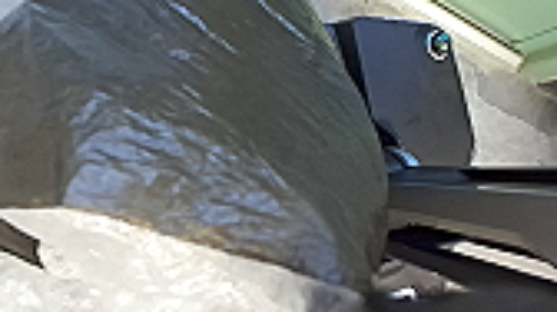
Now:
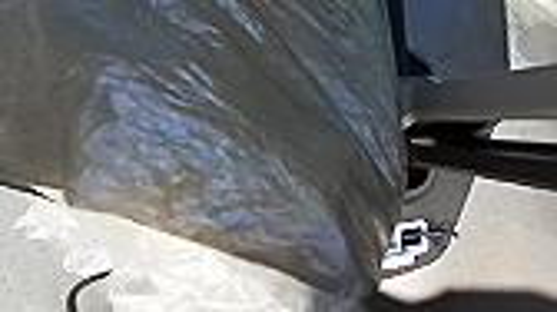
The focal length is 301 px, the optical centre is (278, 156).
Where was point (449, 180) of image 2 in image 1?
hidden
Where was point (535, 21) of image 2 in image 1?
[490, 68]
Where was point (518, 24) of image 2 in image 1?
[476, 73]
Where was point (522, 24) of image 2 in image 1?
[479, 74]
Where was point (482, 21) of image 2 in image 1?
[439, 86]
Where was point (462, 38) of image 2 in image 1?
[423, 103]
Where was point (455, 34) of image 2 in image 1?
[416, 101]
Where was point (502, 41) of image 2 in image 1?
[460, 102]
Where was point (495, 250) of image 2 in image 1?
hidden
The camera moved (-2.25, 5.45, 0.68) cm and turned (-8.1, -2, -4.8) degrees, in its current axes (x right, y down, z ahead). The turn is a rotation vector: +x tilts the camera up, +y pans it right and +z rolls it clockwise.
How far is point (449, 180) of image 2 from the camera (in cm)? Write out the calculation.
Match in image 1: hidden, so can't triangulate
Estimated depth ≈ 49.8 cm
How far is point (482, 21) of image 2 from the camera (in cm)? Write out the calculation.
Match in image 1: (439, 86)
Lens distortion: small
Corrected for the turn = (439, 86) rotated by (8.1, 2, 4.8) degrees = (467, 53)
Disparity in y = 53 - 21 = 32 px
Pixels from centre = 53 - 156 = -103 px
Depth = (focal length * move down - pixels from centre * move ahead) / disparity = (301 * 5.45 - (-103) * 0.68) / 32 = (1640.45 - (-70.04)) / 32 = 1710.49 / 32 = 53.5 cm
